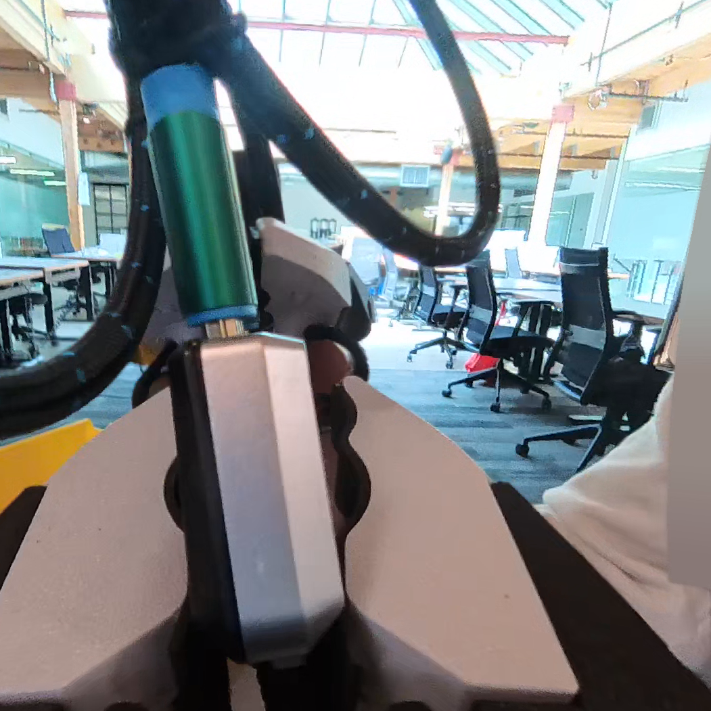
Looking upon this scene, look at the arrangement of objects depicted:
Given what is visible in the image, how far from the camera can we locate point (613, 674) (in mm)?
65

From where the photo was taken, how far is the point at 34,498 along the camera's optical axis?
80mm

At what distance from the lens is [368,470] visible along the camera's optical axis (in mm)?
95

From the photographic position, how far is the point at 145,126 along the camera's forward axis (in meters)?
0.084

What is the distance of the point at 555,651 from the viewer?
2.62 inches

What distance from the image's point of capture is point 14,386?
0.064 m

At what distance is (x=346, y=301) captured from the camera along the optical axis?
16.1 cm

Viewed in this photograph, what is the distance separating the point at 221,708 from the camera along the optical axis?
7.7cm

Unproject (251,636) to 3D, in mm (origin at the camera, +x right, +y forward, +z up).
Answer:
(-13, 60, -34)

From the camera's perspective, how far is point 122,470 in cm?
8.9
